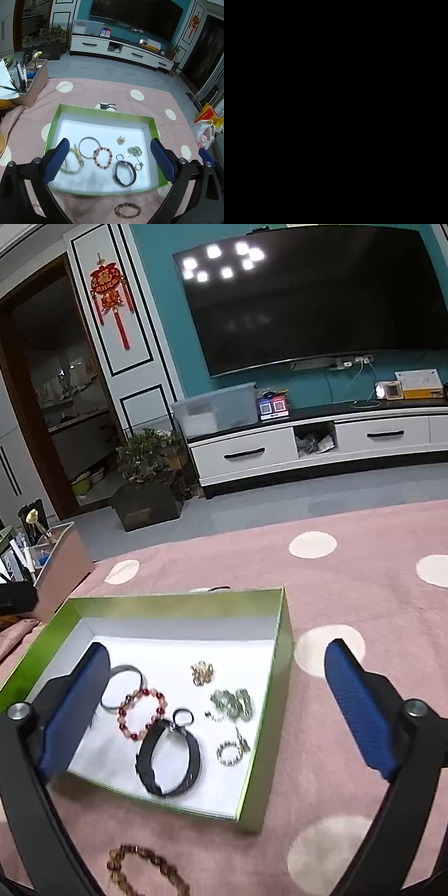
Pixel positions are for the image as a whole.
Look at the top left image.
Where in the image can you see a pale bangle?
[73, 165]

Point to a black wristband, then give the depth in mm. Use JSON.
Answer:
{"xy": [125, 173], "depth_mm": 248}

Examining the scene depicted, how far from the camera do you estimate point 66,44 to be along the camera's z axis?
1.41m

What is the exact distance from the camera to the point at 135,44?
156.6 centimetres

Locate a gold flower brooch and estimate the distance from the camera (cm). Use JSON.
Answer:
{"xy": [121, 140], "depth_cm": 31.0}

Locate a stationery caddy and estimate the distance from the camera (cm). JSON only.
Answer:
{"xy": [35, 86], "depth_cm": 29.0}

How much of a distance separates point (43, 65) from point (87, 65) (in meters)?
1.23

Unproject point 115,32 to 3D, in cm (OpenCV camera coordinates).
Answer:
(7.3, -143.6, 152.8)

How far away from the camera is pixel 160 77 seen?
1.89 metres

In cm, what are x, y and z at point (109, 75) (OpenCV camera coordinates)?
(-2.6, -49.3, 137.7)

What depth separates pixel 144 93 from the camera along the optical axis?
50.3cm

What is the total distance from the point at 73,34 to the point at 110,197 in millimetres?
1800

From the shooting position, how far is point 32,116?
0.27 meters

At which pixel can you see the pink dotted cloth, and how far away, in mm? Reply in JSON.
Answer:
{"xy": [28, 138], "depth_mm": 228}

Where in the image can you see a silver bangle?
[90,147]

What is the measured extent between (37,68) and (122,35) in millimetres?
1868

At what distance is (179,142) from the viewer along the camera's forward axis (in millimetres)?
369

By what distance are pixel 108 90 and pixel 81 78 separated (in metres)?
0.13

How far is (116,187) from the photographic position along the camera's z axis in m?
0.22

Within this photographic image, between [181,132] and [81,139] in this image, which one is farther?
[181,132]

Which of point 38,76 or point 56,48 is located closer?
point 38,76

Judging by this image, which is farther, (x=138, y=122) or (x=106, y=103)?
(x=106, y=103)

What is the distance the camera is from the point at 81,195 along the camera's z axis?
186mm
